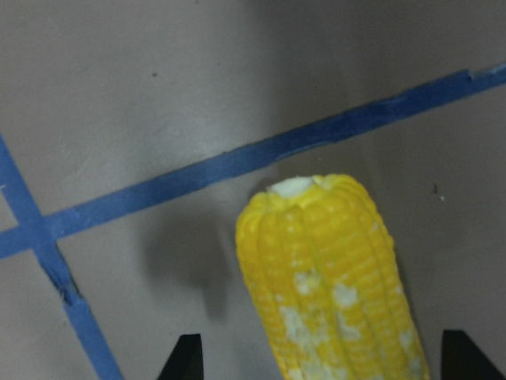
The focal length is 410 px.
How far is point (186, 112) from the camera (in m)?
0.151
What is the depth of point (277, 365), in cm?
17.8
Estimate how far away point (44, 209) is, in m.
0.156
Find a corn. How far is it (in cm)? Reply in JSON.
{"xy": [317, 256], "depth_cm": 11.7}
